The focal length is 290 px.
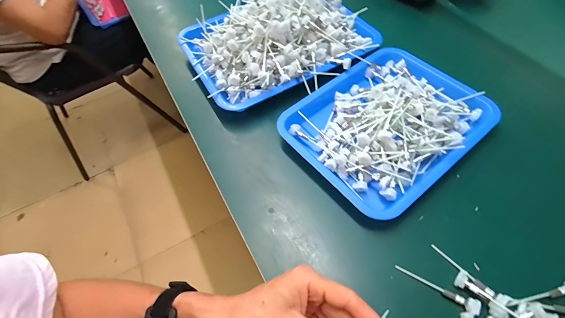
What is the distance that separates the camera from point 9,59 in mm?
937

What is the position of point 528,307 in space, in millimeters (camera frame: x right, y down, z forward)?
(256, 154, 306)

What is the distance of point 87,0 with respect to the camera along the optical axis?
3.903 ft

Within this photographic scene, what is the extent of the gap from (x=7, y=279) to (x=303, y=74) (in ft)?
1.430

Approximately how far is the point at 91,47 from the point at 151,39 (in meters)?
0.552

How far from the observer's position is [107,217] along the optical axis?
1.546 meters

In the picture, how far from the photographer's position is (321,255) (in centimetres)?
36.5

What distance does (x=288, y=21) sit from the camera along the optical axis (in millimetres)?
517

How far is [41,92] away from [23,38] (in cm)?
24.8

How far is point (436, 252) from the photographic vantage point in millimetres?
360

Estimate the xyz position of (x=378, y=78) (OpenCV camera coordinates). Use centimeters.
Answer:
(16.9, -14.2, 51.9)

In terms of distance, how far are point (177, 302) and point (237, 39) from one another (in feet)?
1.367

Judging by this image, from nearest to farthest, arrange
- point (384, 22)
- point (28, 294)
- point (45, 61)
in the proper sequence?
point (28, 294)
point (384, 22)
point (45, 61)

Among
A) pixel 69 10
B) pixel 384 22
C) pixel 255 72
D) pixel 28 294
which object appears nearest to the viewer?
pixel 28 294

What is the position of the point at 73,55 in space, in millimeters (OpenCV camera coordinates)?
(-746, -368, 1045)

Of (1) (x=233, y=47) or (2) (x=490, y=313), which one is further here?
(1) (x=233, y=47)

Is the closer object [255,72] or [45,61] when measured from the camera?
[255,72]

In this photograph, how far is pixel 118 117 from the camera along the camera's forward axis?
167.0 centimetres

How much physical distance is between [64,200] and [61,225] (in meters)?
0.148

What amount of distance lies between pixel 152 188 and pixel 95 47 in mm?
772

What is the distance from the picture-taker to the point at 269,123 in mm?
516

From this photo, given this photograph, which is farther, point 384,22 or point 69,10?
point 69,10

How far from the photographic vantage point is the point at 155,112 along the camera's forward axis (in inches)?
58.22
